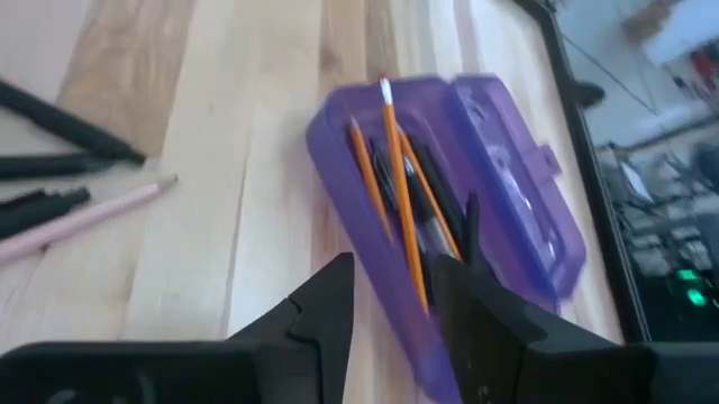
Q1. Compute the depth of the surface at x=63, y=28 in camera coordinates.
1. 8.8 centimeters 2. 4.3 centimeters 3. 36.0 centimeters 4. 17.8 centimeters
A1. 4

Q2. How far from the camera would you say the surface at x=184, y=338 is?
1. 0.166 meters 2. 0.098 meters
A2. 1

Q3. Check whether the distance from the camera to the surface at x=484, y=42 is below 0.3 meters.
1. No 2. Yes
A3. 1

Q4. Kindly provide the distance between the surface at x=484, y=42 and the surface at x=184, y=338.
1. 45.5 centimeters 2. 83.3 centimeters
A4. 1

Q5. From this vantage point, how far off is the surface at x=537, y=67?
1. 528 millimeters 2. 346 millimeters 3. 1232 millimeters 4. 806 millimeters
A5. 1

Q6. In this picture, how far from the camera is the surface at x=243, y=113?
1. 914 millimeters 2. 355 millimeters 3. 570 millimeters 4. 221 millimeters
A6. 4

